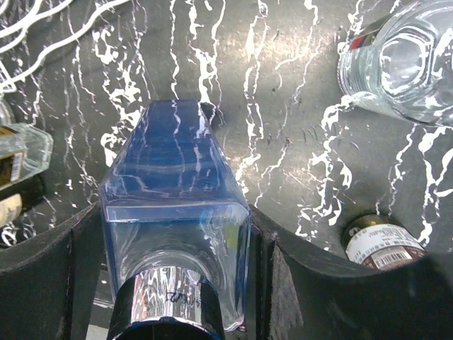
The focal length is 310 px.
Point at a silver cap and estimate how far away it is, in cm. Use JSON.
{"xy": [167, 307], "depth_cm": 9.1}
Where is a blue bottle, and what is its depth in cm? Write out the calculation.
Pixel: (177, 219)
Endpoints: (104, 226), (248, 209)
Apparent span = √((248 - 104)² + (226 - 209)²) = 145 px
Real span ≈ 5.6 cm
Distance from the camera = focal length × real span / apparent span = 310 × 5.6 / 145 = 12.0 cm
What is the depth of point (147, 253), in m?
0.12
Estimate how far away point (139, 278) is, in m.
0.10
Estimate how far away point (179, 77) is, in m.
0.38
